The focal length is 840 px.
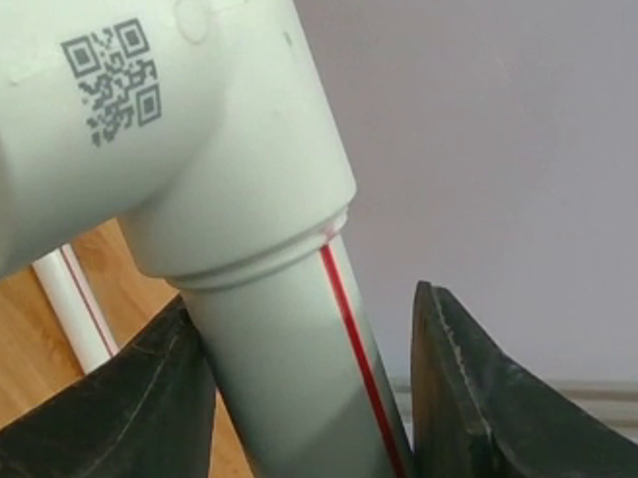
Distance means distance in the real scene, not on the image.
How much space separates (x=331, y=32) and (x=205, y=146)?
1.562 ft

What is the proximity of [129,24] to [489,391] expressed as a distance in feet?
0.189

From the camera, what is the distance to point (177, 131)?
9.7 centimetres

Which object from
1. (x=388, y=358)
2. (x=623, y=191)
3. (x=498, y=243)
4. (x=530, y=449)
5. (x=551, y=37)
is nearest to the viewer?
(x=530, y=449)

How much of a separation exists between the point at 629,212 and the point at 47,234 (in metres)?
0.511

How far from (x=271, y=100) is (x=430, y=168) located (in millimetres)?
498

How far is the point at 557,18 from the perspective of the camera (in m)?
0.484

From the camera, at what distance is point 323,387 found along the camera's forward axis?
4.76 inches

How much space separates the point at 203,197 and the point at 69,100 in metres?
0.027

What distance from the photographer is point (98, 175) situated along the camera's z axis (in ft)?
0.294

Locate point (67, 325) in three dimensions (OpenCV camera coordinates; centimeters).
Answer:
(-15.9, 5.4, 52.7)

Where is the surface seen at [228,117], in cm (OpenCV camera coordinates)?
(-1.1, -1.5, 10.4)

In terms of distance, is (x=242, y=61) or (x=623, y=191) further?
(x=623, y=191)

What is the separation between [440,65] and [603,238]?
162mm

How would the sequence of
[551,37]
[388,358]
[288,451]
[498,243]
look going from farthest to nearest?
[388,358] > [498,243] > [551,37] > [288,451]

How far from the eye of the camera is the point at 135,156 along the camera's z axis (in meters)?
0.094

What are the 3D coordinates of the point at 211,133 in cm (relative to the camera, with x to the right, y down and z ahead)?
(-1.3, -1.3, 10.4)

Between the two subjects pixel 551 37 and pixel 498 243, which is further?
pixel 498 243

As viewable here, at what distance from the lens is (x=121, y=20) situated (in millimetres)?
89

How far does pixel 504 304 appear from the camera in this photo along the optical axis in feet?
2.120

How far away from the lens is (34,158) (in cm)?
8.2

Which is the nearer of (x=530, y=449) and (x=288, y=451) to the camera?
(x=530, y=449)

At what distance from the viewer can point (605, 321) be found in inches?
24.06
